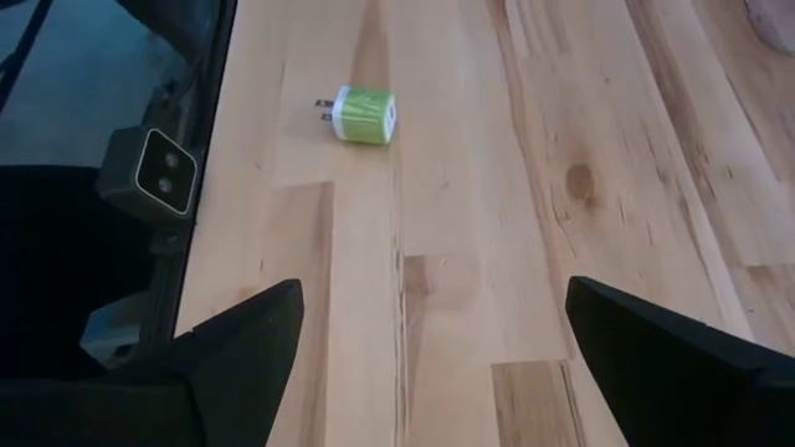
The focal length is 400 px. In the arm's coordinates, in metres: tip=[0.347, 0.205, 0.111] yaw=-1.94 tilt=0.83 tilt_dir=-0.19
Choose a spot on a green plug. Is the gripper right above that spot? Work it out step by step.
Green plug: at (362, 112)
Going straight down, the gripper lands at: (467, 353)
Gap right in the picture ≈ -0.055 m
Gap up in the picture ≈ 0.142 m
Picture right, in the arm's axes = (cos(yaw), sin(yaw)) = (cos(-1.94), sin(-1.94)) = (-0.361, -0.933)
Picture up, in the arm's axes = (-sin(yaw), cos(yaw)) = (0.933, -0.361)
Move = gap right × picture right + gap up × picture up = -0.055 × (-0.361, -0.933) + 0.142 × (0.933, -0.361) = (0.152, 0.000) m
Target = tip + move = (0.347, 0.205) + (0.152, 0.000) = (0.499, 0.205) m
Length of the move = √(0.152² + 0.000²) = 0.152 m
Lined up (within 0.02 m)? 0.152 ≥ 0.02, so no
